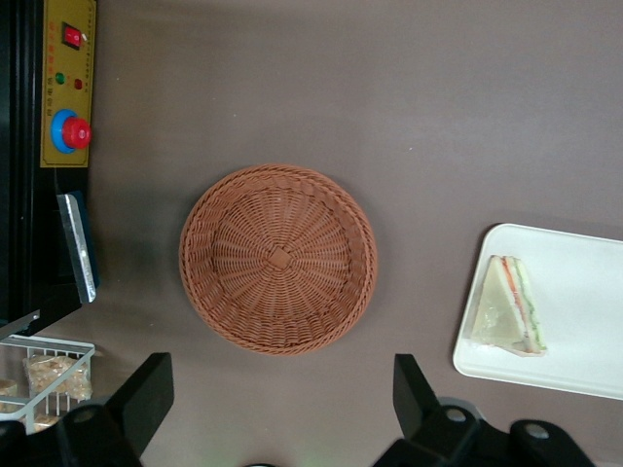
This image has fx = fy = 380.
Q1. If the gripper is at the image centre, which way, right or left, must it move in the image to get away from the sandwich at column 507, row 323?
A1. Left

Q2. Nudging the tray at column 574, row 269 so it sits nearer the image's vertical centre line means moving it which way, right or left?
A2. Left

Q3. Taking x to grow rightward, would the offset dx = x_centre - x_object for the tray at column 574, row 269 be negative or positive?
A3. Negative

